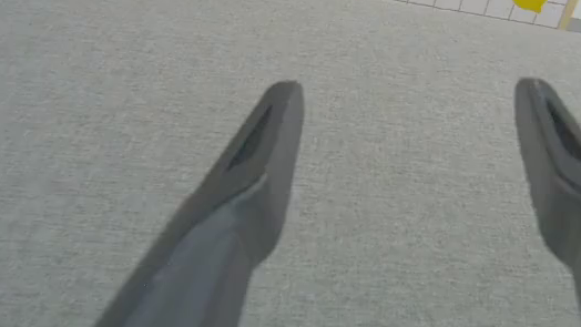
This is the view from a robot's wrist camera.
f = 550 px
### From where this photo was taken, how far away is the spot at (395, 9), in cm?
Around 42.0cm

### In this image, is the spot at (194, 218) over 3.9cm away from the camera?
Yes

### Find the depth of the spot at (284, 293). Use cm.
Around 21.9cm

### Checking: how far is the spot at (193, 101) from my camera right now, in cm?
Around 29.3cm

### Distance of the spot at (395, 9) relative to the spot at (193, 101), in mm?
Around 205mm

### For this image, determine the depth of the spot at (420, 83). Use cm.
Around 32.5cm

